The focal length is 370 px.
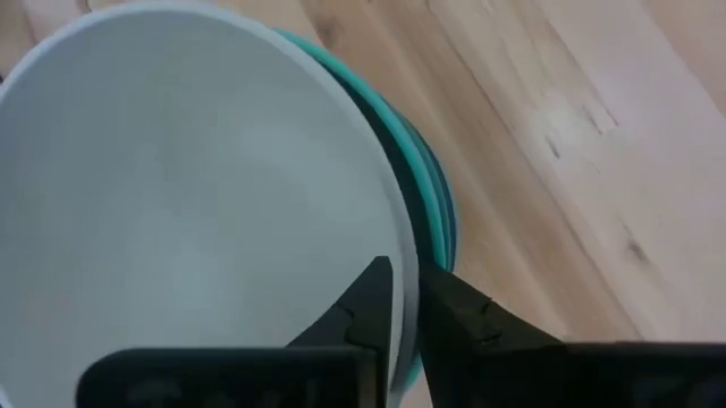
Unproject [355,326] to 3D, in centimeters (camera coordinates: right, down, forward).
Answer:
(-0.1, 2.1, 6.4)

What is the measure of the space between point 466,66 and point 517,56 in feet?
0.103

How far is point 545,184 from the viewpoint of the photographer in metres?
0.229

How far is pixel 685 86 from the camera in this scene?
20.6 centimetres

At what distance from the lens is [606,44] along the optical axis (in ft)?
0.713

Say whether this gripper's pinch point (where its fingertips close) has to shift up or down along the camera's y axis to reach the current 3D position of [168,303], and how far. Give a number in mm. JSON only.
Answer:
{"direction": "down", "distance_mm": 23}

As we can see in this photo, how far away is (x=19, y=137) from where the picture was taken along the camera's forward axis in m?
0.131

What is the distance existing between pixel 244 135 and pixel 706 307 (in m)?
0.260

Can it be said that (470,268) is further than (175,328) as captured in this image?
Yes

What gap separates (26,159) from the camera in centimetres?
13.4

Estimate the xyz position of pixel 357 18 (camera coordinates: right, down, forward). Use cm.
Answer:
(-0.4, -13.5, 26.5)

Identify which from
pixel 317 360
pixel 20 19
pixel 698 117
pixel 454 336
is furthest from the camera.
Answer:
pixel 20 19

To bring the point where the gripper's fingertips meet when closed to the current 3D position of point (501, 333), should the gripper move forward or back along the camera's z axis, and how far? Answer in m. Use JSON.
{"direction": "back", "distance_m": 0.047}

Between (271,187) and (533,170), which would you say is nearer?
(271,187)

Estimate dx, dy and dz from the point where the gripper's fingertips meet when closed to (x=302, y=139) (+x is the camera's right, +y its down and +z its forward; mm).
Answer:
(-32, -42, 20)

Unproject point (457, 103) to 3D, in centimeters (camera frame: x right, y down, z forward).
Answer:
(6.2, -6.8, 24.5)

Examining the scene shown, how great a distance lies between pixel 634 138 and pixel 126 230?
26.9 centimetres

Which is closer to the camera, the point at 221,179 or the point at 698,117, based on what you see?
the point at 221,179

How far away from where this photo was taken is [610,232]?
0.718 ft

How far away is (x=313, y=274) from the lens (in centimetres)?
14.3

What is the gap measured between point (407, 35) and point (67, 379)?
0.261 metres

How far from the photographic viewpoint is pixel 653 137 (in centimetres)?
21.1

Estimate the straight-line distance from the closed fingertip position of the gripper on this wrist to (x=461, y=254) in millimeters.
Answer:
148

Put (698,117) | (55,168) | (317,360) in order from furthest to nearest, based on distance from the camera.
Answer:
(698,117) > (55,168) > (317,360)

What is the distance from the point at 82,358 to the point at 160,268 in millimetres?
44

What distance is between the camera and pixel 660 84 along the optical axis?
0.209 m

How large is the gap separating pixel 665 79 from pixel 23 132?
307 millimetres
